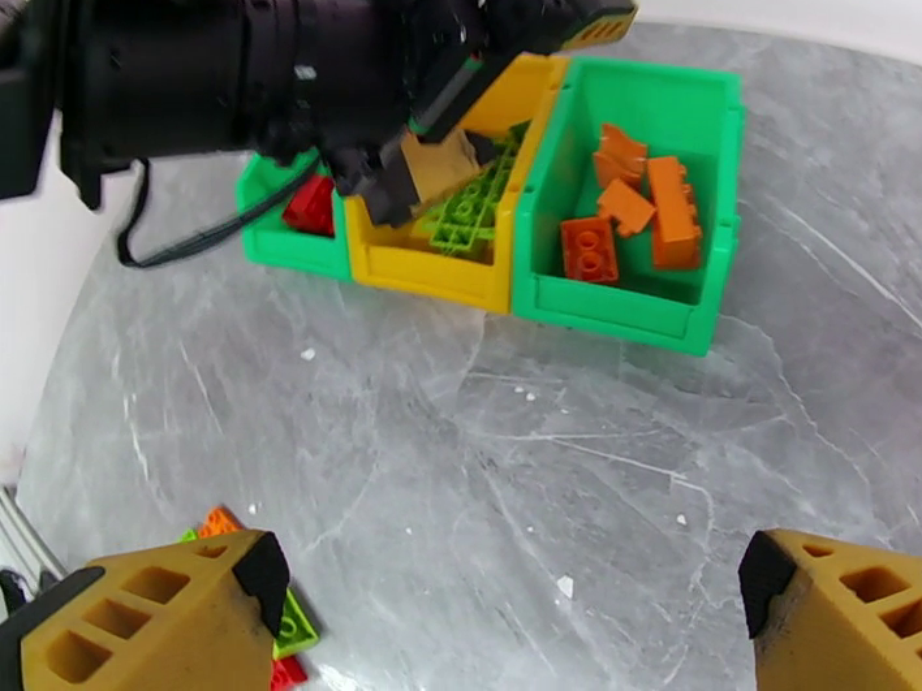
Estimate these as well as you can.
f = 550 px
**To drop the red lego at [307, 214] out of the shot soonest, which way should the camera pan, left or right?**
right

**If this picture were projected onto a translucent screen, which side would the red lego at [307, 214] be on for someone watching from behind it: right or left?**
right

